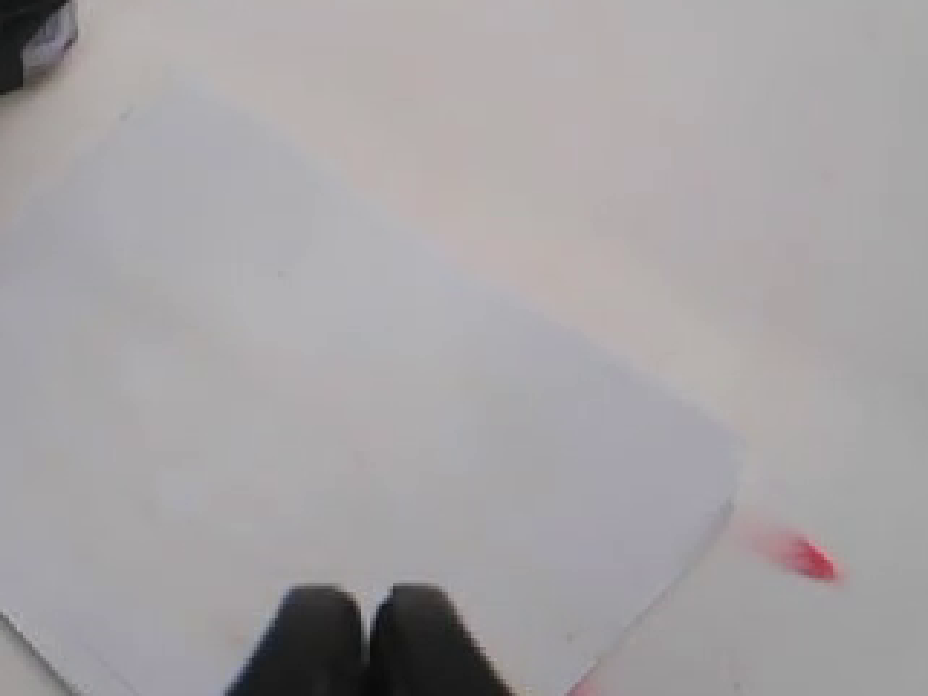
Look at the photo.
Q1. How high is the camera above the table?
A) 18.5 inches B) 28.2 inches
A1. A

